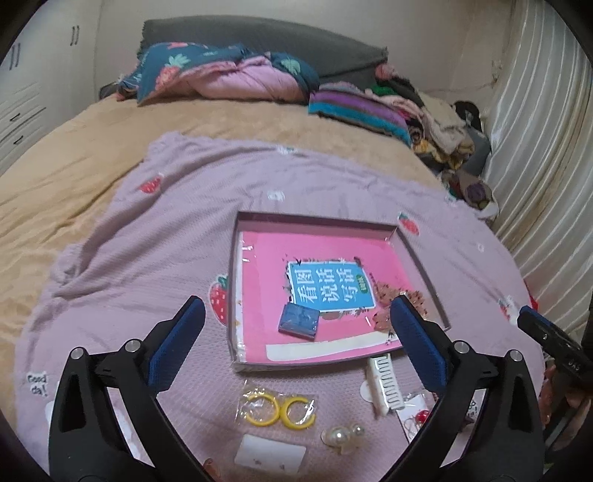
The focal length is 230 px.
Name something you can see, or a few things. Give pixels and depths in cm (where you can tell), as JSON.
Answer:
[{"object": "blue square", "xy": [298, 319], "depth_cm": 24.9}, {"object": "white card", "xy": [270, 454]}, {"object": "shallow box", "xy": [237, 297], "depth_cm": 27.7}]

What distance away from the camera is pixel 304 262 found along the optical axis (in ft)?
1.132

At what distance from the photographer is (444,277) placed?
0.389 m

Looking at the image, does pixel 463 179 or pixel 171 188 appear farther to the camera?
pixel 463 179

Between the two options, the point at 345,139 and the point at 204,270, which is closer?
the point at 204,270

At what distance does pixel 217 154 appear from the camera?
48.3cm

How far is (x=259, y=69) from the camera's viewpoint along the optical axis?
951 mm

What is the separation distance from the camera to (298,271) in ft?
1.084

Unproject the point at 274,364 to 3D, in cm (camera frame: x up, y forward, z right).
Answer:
(-12.2, 19.3, -2.1)

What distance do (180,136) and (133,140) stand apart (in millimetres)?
202

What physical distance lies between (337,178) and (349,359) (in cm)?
43.9

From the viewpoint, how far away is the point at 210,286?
0.274 metres

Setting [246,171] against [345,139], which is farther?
[345,139]

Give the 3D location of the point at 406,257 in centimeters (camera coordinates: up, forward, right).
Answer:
(-3.9, 38.6, 20.4)

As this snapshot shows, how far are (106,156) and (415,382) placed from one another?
0.845 meters

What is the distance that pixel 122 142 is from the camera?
51.9 cm

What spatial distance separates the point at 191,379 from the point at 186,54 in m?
1.268

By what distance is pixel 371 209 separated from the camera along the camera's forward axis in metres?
0.493
